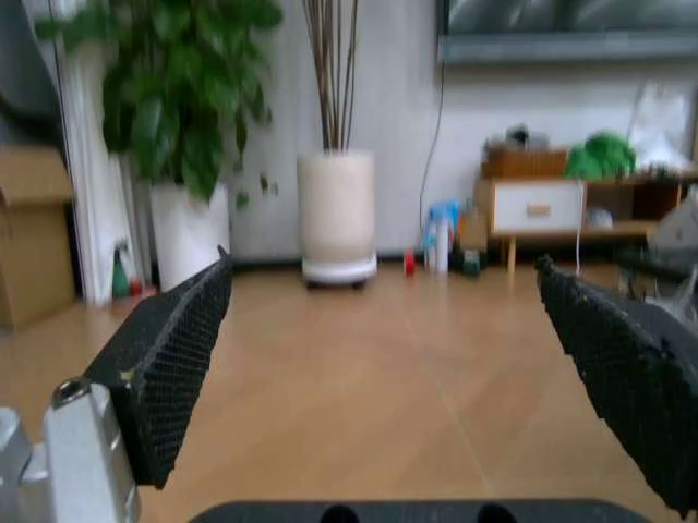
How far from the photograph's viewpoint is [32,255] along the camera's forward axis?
1.543m

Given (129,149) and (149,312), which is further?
(129,149)

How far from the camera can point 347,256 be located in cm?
174.6

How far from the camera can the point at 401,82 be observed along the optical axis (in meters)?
2.170

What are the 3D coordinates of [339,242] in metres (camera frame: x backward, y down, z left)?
(-1.720, -0.080, 0.037)

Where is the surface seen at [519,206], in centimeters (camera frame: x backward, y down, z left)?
(-194.1, -24.1, -95.7)

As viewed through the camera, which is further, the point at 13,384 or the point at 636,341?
the point at 13,384

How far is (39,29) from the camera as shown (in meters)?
1.529

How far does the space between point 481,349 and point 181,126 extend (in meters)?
1.470

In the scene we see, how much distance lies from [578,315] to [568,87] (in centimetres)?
259.7

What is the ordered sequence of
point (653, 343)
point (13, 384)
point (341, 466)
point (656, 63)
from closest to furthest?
point (653, 343), point (341, 466), point (13, 384), point (656, 63)

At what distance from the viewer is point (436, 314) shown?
4.830 ft

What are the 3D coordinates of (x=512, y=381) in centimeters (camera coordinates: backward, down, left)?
(-97.9, 24.7, -46.2)

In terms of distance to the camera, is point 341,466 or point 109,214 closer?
point 341,466

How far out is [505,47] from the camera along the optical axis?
202.5 cm

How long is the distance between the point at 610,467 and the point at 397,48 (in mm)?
1961

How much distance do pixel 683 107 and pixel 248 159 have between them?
2714 mm

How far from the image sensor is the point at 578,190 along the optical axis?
191.3 cm

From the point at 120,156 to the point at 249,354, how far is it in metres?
1.148

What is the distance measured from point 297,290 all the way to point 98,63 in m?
1.256

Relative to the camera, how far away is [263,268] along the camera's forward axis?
2.300 meters

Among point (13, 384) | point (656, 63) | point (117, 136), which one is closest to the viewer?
point (13, 384)

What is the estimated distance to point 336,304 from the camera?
1.637m
